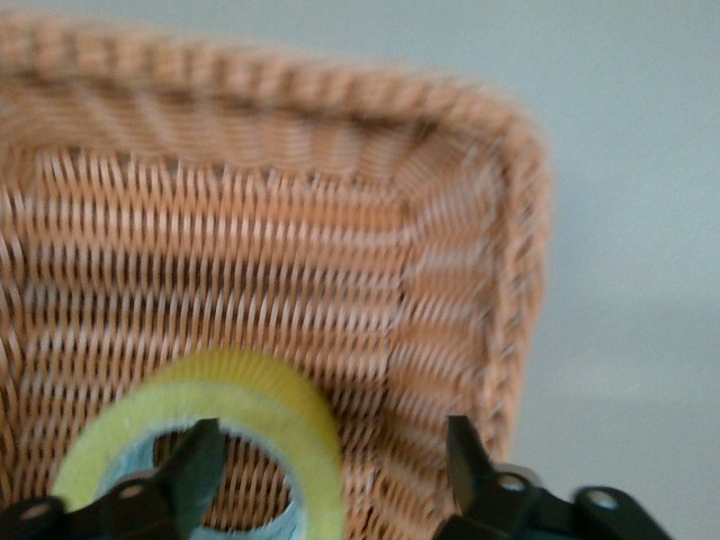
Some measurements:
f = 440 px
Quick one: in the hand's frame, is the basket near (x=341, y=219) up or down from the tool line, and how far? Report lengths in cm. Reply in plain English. The up/down move of the end effector in its own frame that lines it up with the basket near (x=341, y=219) is 8 cm up.
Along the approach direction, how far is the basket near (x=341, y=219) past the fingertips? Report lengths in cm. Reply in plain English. The remaining forward travel before the fingers are even with the basket near (x=341, y=219) is 5 cm.
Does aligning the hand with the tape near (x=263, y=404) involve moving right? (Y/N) N
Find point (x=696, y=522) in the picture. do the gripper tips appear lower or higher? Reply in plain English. The gripper tips are higher in the picture.
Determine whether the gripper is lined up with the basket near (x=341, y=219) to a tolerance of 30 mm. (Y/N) N
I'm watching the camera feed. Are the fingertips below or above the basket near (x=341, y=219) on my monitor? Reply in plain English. In the 2D image, the fingertips are below the basket near (x=341, y=219).
